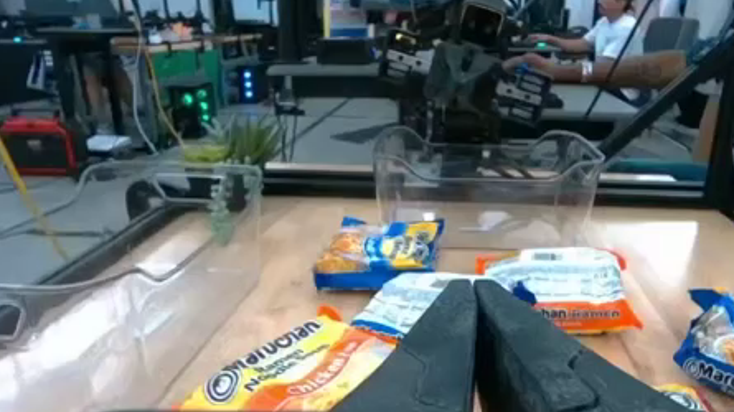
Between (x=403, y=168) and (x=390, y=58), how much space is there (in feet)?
0.39

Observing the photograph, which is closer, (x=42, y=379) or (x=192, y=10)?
(x=42, y=379)

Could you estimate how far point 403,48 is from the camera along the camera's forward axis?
1.862 feet

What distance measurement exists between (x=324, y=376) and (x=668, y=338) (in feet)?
0.91

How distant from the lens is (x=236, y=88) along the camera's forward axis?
18.385 ft

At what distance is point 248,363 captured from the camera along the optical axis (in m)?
0.34

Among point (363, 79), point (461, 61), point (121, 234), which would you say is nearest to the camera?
point (461, 61)

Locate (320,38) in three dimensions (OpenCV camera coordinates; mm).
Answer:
(-97, -365, 1195)

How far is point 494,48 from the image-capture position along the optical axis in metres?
0.55

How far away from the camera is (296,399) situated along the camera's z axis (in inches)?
12.09

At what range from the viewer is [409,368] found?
68mm

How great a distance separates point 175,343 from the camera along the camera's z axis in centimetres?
41.1

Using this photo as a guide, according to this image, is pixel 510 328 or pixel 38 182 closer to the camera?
pixel 510 328

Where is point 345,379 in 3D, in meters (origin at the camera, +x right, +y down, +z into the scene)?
(-0.012, 0.106, 0.326)

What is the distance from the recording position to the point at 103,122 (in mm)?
4339

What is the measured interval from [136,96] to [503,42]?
4.30 meters

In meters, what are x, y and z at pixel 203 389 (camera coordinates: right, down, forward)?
(-0.094, 0.108, 0.321)

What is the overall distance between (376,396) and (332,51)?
1.15m

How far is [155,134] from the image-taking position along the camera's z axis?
4571mm

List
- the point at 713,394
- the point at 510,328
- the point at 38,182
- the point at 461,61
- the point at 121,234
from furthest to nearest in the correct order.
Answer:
the point at 38,182 > the point at 121,234 > the point at 461,61 > the point at 713,394 > the point at 510,328

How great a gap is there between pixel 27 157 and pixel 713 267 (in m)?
4.36

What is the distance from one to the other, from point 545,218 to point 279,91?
0.77m

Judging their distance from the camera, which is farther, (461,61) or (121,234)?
(121,234)
